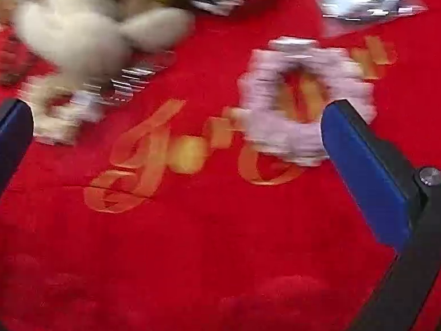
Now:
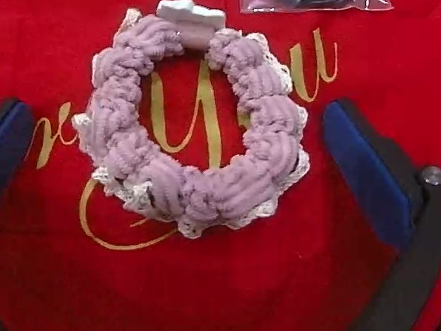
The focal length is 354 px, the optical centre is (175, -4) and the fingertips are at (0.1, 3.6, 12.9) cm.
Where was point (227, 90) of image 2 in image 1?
[321, 83]
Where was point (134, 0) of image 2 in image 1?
[258, 44]
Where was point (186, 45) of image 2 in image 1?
[293, 62]
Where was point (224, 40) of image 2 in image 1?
[313, 56]
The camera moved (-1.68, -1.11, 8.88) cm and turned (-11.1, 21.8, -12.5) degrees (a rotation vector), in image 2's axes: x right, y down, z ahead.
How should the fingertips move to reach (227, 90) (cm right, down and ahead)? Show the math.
In image 1: (321, 83)
Lens distortion: too large to triangulate
Depth ≈ 11.1 cm
Right of the camera ≈ 1.7 cm
Down from the camera ≈ 3.1 cm
From the fingertips = (right, down, depth) − fingertips = (1.7, 3.1, 11.1) − (0.1, 3.6, 12.9) = (1.6, -0.5, -1.8) cm
Between the fingers? maybe
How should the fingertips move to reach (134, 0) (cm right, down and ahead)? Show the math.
In image 1: (258, 44)
Lens distortion: too large to triangulate
Depth ≈ 13.5 cm
Right of the camera = (x − centre x) × depth ÷ focal length = (134 − 175) × 13.5 ÷ 354 = -1.6 cm
Down from the camera = (y − centre y) × depth ÷ focal length = (0 − (-4)) × 13.5 ÷ 354 = 0.2 cm
From the fingertips = (right, down, depth) − fingertips = (-1.6, 0.2, 13.5) − (0.1, 3.6, 12.9) = (-1.7, -3.4, 0.6) cm
Between the fingers? no
